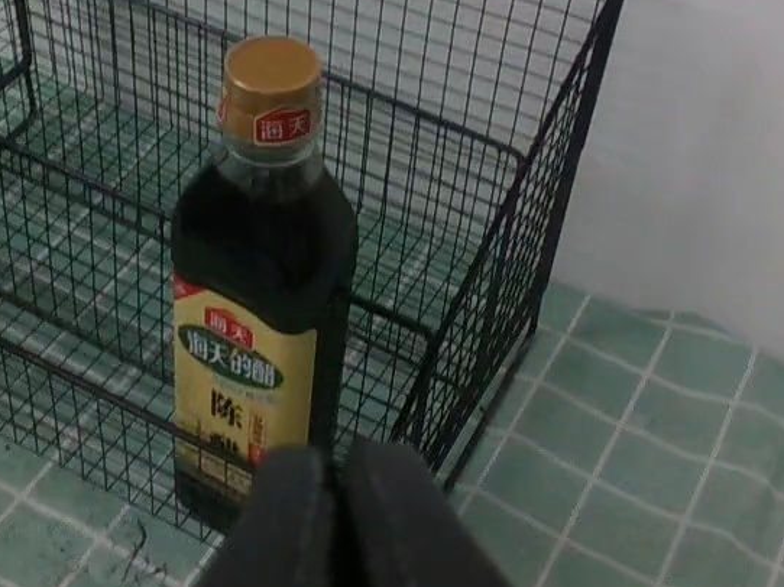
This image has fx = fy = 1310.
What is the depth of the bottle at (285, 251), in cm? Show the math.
Real size ≈ 7.2 cm
Opposite edges: (171, 251), (356, 251)
Apparent size = 356 − 171 = 185 px
Depth = focal length × real size ÷ apparent size = 1310 × 7.2 ÷ 185 = 51.0 cm
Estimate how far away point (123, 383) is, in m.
0.703
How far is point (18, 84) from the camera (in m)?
0.886
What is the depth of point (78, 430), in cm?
68.1
